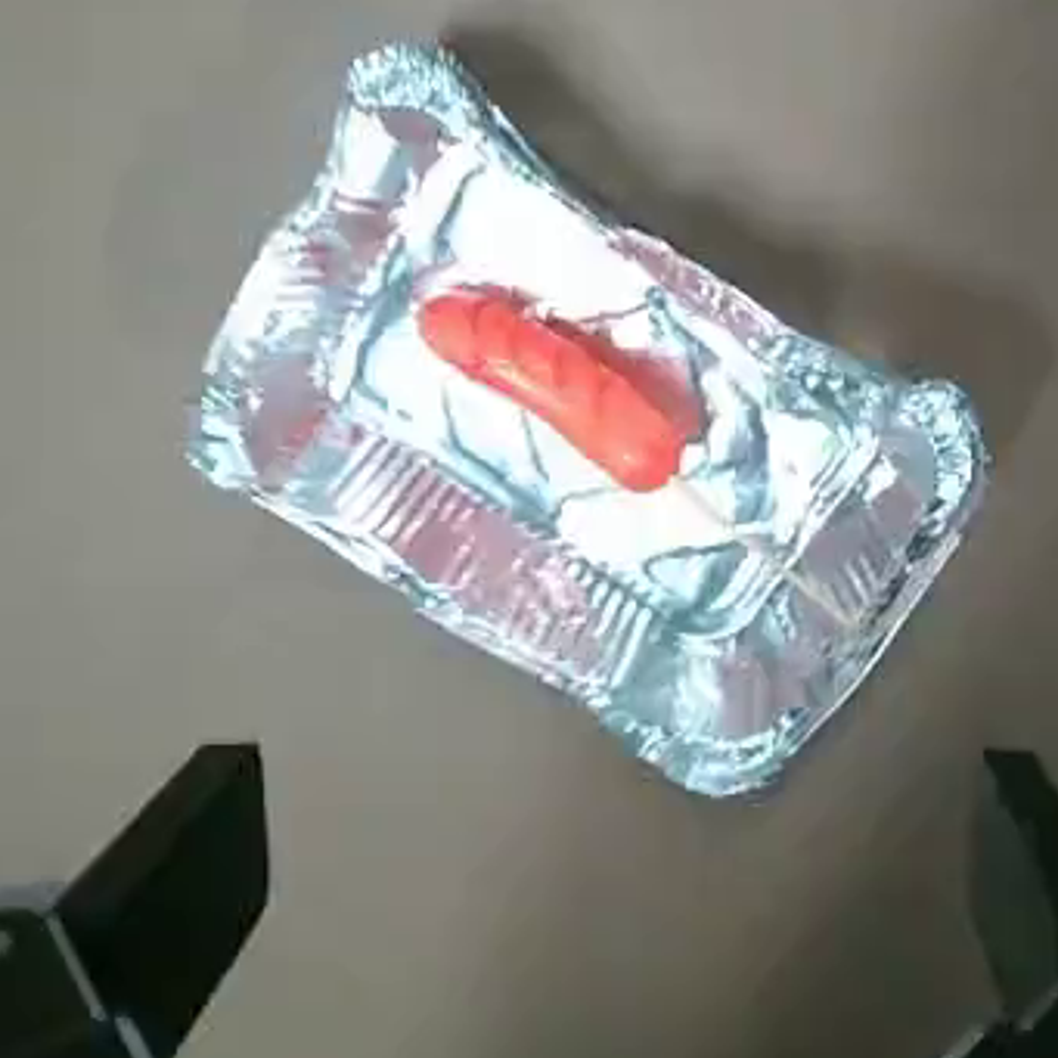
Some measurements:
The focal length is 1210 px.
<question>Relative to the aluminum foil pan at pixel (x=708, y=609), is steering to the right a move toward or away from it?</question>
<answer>toward</answer>
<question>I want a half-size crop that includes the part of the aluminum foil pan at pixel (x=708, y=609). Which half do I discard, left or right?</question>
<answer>left</answer>
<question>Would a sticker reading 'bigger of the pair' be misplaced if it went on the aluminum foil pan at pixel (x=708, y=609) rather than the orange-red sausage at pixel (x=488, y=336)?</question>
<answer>no</answer>
